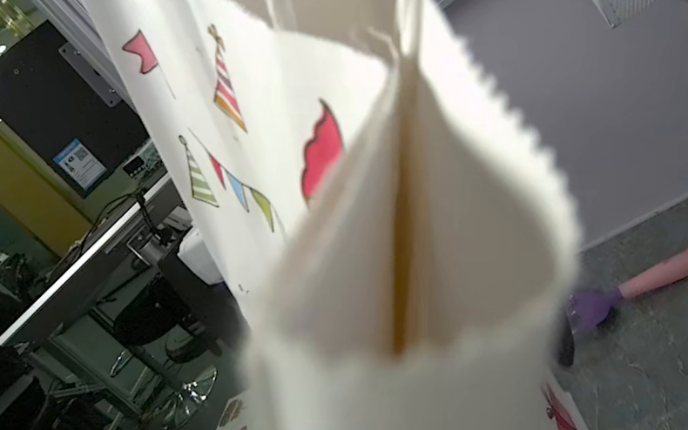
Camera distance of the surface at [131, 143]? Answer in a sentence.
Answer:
The surface at [131, 143] is at a depth of 98.1 cm.
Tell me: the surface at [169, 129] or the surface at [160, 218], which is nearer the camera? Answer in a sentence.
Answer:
Between the surface at [160, 218] and the surface at [169, 129], the nearer to the camera turns out to be the surface at [169, 129].
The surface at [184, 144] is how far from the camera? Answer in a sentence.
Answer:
From where the picture was taken, the surface at [184, 144] is about 15.2 cm away.
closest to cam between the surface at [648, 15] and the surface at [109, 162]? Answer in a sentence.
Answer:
Depth-wise, of the surface at [648, 15] and the surface at [109, 162], the nearer is the surface at [648, 15].
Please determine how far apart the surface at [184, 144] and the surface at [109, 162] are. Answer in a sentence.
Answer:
The distance separating the surface at [184, 144] and the surface at [109, 162] is roughly 89.0 cm.
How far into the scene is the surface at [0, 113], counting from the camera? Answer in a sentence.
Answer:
The surface at [0, 113] has a depth from the camera of 89.7 cm.
